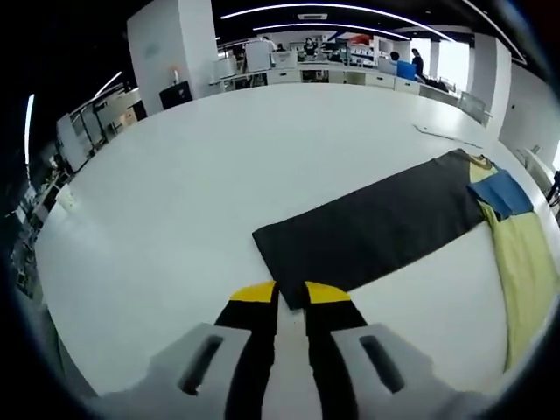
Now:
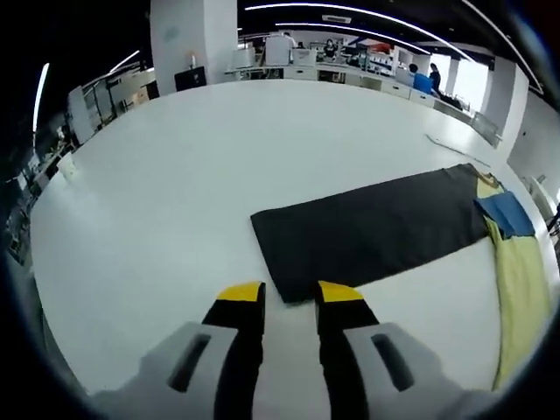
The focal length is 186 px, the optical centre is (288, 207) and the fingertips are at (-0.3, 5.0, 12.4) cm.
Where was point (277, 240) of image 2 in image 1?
[280, 252]
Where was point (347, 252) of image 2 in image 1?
[346, 255]
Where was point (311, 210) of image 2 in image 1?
[310, 219]
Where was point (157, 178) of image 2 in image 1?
[156, 203]
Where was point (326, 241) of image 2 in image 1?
[326, 247]
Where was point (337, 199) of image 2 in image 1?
[333, 205]
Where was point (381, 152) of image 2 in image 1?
[371, 151]
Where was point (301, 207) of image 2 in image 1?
[300, 218]
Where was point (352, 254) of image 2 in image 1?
[350, 256]
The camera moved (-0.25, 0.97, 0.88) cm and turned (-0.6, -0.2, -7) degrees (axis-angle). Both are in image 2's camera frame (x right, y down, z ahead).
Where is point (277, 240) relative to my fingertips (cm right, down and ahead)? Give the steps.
Same point in image 1: (280, 252)
Lens distortion: small
Without the rotation = (280, 252) rotated by (0.6, 0.2, 7) degrees = (275, 249)
Parallax in y = 249 - 240 = 9 px, too small to triangulate
Estimated depth ≈ 15.2 cm
Right of the camera = (x - centre x) * depth / focal length = (277 - 288) * 15.2 / 186 = -0.9 cm
Down from the camera = (y - centre y) * depth / focal length = (240 - 207) * 15.2 / 186 = 2.7 cm
From the fingertips = (right, down, depth) - fingertips = (-0.9, 2.7, 15.2) - (-0.3, 5.0, 12.4) = (-0.6, -2.3, 2.8) cm
Between the fingers? no
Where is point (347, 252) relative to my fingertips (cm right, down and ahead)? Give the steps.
Same point in image 1: (346, 255)
Lens distortion: small
Without the rotation = (346, 255) rotated by (0.6, 0.2, 7) degrees = (340, 260)
Parallax in y = 260 - 252 = 8 px, too small to triangulate
Estimated depth ≈ 14.3 cm
Right of the camera ≈ 4.9 cm
Down from the camera ≈ 3.7 cm
From the fingertips = (right, down, depth) - fingertips = (4.9, 3.7, 14.3) - (-0.3, 5.0, 12.4) = (5.2, -1.3, 1.9) cm
Between the fingers? no
